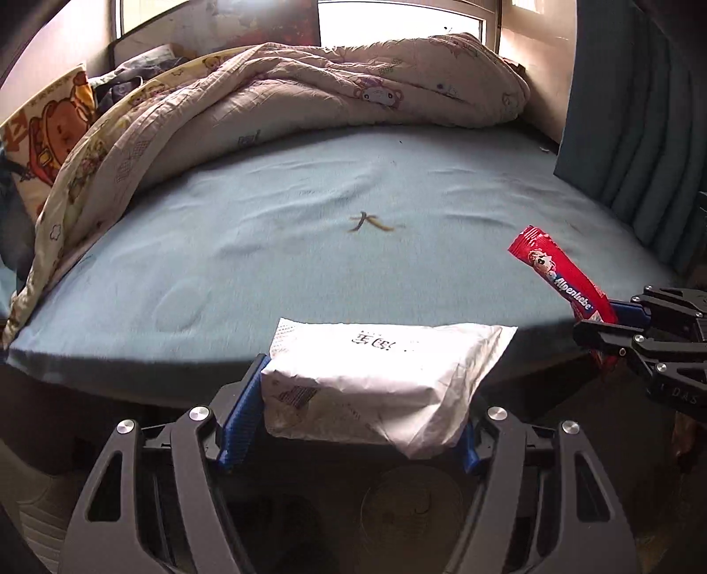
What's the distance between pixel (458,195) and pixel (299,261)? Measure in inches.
8.5 inches.
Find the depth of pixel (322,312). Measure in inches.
7.8 inches.
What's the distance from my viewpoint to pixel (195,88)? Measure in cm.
33.8 centimeters.
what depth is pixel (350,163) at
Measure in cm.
37.5 centimeters.
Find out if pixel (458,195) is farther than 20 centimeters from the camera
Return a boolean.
True
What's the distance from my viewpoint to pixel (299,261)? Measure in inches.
9.2 inches.
